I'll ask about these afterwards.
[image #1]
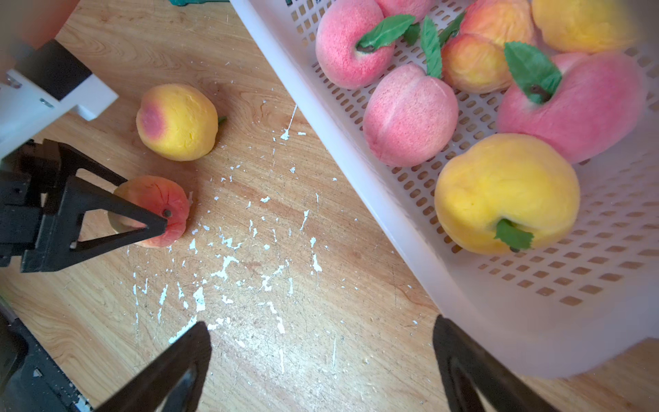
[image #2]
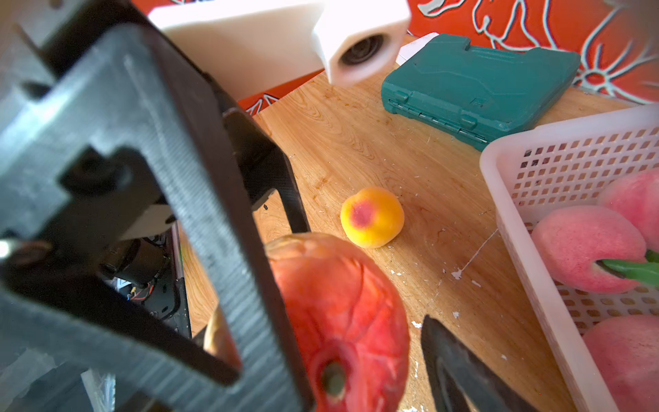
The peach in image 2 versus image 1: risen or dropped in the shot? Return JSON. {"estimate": "dropped"}
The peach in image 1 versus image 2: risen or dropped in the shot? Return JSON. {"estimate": "risen"}
